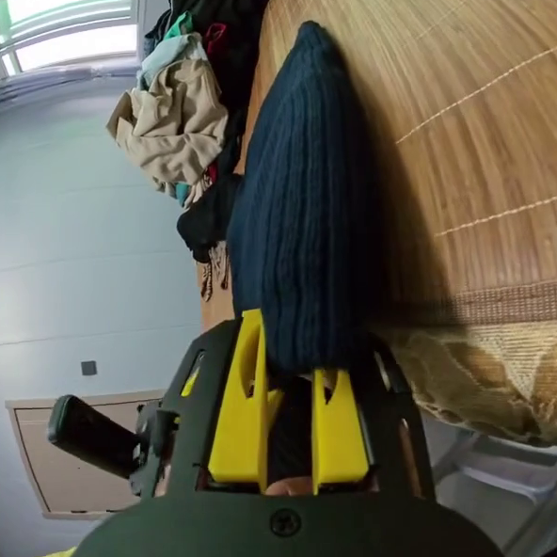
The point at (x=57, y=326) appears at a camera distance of 153.1 cm.
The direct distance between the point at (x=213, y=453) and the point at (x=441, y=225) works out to 15.5 cm.
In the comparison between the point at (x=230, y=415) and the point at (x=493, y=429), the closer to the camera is the point at (x=230, y=415).
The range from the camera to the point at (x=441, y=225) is 13.4 cm.
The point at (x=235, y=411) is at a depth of 6.9 cm.
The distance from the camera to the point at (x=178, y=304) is 187.7 cm.
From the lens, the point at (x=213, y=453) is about 5.8 cm away.
